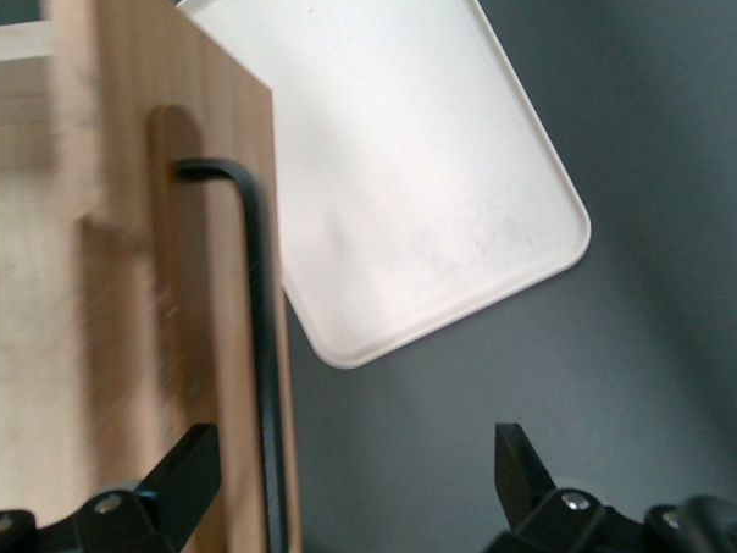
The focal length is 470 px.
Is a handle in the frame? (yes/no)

yes

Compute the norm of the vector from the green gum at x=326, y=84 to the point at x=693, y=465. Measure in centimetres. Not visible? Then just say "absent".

absent

